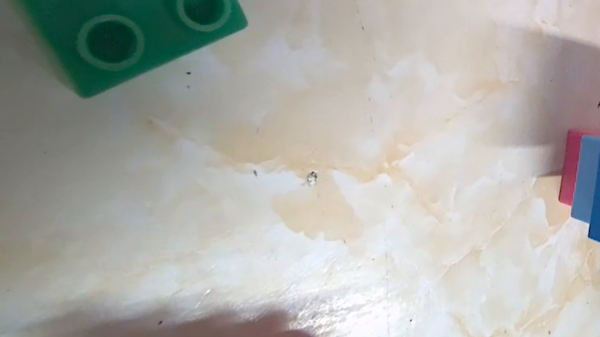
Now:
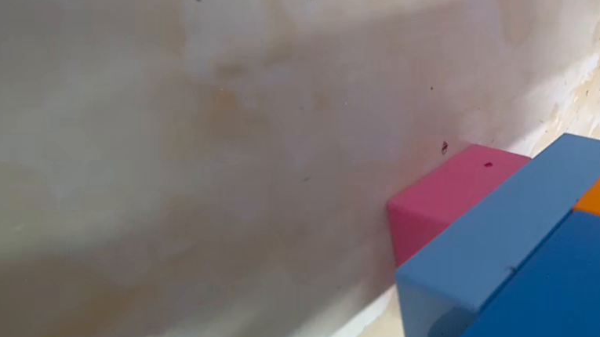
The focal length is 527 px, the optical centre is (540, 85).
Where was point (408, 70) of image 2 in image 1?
[593, 54]
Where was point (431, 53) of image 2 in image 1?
out of view
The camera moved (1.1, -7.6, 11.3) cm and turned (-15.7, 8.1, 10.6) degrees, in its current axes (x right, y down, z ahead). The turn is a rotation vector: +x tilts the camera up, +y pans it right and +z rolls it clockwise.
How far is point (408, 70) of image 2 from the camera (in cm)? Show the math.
In image 1: (593, 54)
Lens distortion: small
With the camera's turn undone = (593, 54) rotated by (15.7, -8.1, -10.6) degrees = (498, -99)
Shift in y = -99 − 70 = -169 px
Pixels from centre = -99 − 85 = -184 px
Depth = (focal length × move down − pixels from centre × move ahead) / shift = (527 × (-7.6) − (-184) × 11.3) / (-169) = (-4005.2 − (-2079.2)) / (-169) = -1926 / (-169) = 11.4 cm
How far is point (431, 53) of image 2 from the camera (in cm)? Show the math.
In image 1: out of view, so can't triangulate
Depth by eye ≈ 12.1 cm
